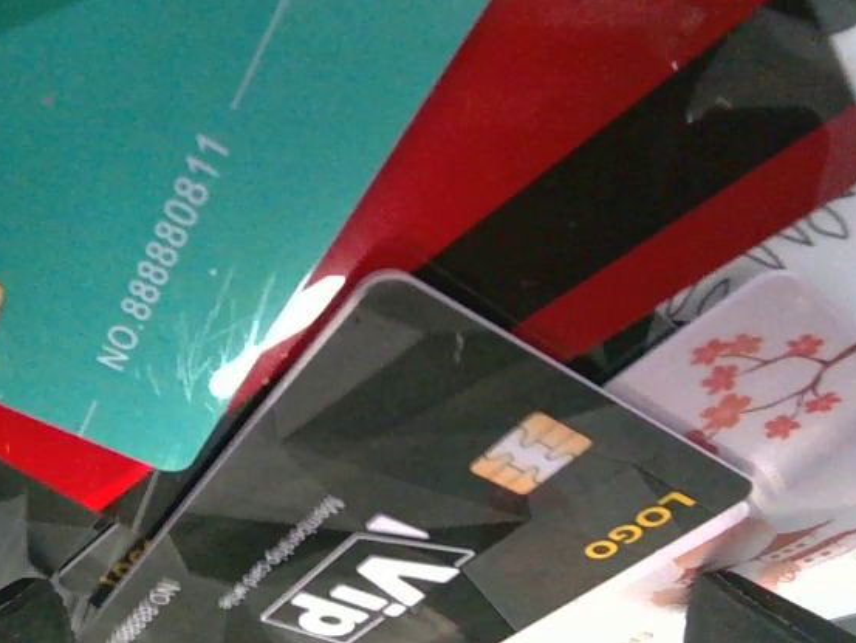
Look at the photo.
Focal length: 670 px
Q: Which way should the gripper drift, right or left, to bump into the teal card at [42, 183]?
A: left
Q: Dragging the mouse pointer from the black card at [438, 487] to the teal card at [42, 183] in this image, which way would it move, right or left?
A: left
